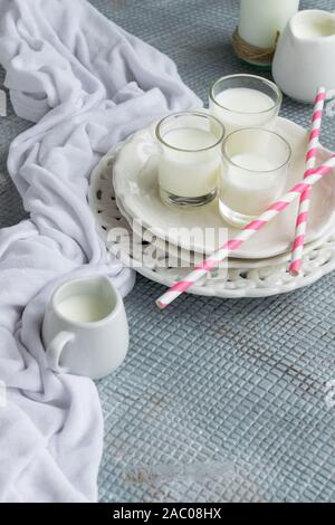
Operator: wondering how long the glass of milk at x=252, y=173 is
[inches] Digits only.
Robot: 3
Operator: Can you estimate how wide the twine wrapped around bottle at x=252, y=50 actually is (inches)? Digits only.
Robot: 2
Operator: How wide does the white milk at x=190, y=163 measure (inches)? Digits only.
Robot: 2
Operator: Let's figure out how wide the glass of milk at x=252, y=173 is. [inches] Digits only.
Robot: 2
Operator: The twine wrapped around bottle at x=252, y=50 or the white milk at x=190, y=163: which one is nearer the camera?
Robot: white milk
